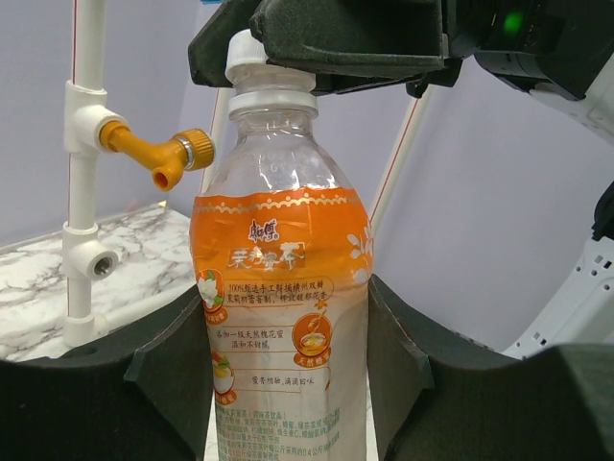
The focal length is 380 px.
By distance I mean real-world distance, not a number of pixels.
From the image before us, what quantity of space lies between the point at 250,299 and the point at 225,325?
1.2cm

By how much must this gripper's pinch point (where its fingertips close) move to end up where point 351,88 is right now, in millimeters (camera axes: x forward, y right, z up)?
(31, 27, 89)

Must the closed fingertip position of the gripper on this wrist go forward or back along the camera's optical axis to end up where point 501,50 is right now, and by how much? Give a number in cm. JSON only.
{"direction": "forward", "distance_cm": 8.2}

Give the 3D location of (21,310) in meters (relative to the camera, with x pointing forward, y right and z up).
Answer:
(0.506, -0.393, -0.103)

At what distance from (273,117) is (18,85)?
0.627 m

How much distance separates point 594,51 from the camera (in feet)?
0.720

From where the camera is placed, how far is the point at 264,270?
0.339 ft

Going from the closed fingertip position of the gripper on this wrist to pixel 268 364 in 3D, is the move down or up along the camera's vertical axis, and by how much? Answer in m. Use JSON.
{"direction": "down", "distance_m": 0.018}

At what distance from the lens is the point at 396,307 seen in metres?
0.106

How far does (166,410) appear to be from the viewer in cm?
8.6

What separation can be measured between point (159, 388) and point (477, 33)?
24.9 centimetres

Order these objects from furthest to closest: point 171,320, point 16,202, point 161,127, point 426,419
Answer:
point 161,127
point 16,202
point 171,320
point 426,419

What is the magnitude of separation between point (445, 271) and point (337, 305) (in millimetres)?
701

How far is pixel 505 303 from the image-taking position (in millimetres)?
732

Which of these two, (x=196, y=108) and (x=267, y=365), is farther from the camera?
(x=196, y=108)

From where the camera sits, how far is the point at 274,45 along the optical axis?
10.3 centimetres

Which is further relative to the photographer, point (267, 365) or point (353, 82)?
point (353, 82)

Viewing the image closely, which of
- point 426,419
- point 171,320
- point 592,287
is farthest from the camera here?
point 592,287

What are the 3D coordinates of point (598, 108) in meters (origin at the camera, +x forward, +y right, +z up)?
(0.257, 0.199, 0.088)

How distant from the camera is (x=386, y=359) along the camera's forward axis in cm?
9.9

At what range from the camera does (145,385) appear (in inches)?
2.96

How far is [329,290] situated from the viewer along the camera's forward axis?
10.6 centimetres

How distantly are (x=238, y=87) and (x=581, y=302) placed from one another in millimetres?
423

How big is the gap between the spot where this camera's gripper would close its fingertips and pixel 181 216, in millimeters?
812

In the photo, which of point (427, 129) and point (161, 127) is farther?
point (161, 127)

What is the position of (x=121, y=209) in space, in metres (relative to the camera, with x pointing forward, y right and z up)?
(0.835, -0.422, 0.057)

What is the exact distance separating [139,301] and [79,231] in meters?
0.189
